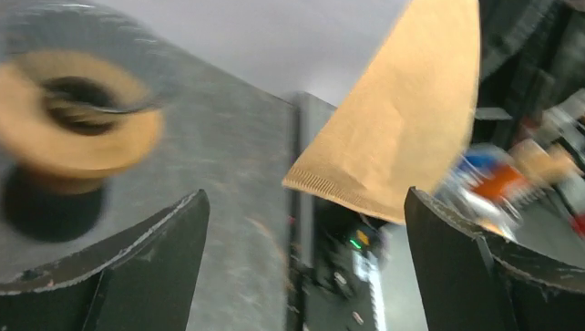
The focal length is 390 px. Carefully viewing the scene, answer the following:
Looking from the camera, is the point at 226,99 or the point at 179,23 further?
the point at 179,23

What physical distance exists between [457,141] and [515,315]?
0.14 meters

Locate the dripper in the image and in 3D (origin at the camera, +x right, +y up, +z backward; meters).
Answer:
[66, 117], at (-0.161, 0.035, -0.285)

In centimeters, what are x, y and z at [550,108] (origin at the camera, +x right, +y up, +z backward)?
(15.2, 3.3, -22.2)

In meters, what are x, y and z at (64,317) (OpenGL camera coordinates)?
(-0.036, -0.024, -0.064)

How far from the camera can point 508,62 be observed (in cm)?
21.1

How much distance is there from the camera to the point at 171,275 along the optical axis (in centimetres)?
11.0

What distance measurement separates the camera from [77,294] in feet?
0.22

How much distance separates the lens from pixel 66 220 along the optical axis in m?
0.37

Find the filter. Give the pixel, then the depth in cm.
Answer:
(402,131), 17.9 cm

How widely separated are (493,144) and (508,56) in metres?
0.05

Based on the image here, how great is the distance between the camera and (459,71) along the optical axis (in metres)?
0.17

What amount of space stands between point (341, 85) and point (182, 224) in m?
0.69

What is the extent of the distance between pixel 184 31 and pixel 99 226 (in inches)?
16.30

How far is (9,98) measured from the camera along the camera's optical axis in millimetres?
271

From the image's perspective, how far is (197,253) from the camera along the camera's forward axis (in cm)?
13.6

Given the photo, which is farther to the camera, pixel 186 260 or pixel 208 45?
pixel 208 45

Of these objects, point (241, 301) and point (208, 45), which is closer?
point (241, 301)

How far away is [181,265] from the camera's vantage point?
118 millimetres
